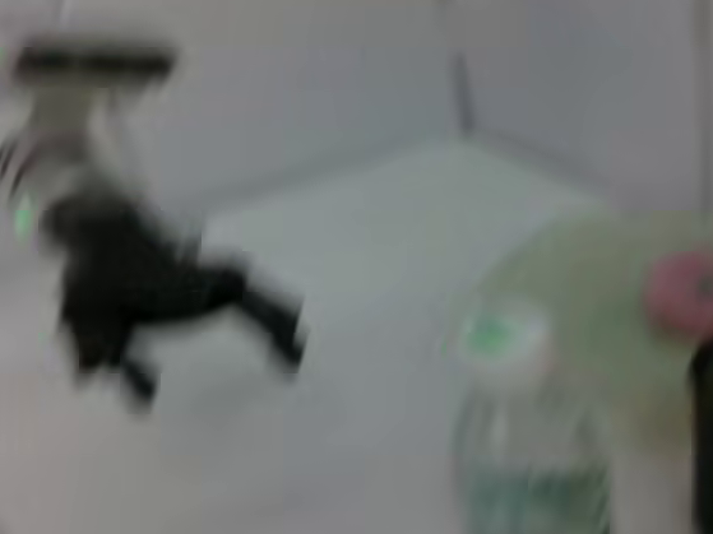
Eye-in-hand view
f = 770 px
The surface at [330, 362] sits 0.633 meters from the camera.
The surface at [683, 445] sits 0.462 meters from the camera.
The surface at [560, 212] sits 0.781 meters from the camera.
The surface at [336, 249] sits 0.834 meters from the camera.
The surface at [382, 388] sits 0.585 meters from the camera.
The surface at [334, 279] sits 0.770 meters from the camera.
